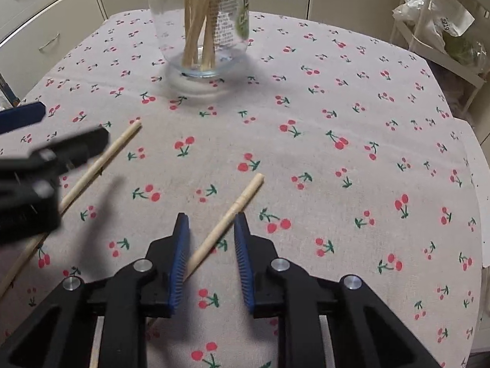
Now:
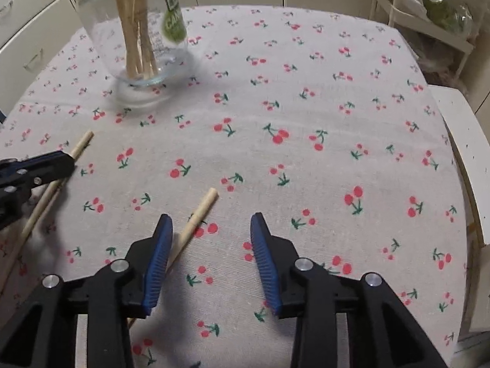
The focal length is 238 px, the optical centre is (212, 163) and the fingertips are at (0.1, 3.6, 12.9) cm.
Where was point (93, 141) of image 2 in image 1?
[143, 126]
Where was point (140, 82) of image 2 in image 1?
[194, 73]
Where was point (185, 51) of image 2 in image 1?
[244, 50]
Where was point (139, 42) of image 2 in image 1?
[203, 32]
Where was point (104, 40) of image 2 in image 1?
[164, 22]
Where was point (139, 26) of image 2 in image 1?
[206, 16]
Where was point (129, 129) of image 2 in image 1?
[187, 117]
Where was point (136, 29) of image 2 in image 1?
[203, 18]
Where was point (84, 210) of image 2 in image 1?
[134, 197]
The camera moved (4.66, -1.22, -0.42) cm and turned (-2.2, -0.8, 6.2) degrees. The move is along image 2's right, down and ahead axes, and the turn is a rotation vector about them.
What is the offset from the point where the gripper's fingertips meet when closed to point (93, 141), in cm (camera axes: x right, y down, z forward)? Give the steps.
Same point in image 1: (143, 126)
Lens distortion: too large to triangulate
Estimated depth ≈ 18.5 cm
Right of the camera ≈ -10.2 cm
Down from the camera ≈ -1.8 cm
Offset = (right, down, depth) − fingertips = (-10.2, -1.8, 18.5) − (0.1, 3.6, 12.9) = (-10.3, -5.4, 5.6) cm
Is that point where the fingertips would close? no
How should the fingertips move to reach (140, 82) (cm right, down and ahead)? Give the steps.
Same point in image 1: (194, 73)
Lens distortion: too large to triangulate
Estimated depth ≈ 20.3 cm
Right of the camera ≈ -6.6 cm
Down from the camera ≈ -7.4 cm
Offset = (right, down, depth) − fingertips = (-6.6, -7.4, 20.3) − (0.1, 3.6, 12.9) = (-6.7, -11.0, 7.4) cm
Is that point where the fingertips would close? no
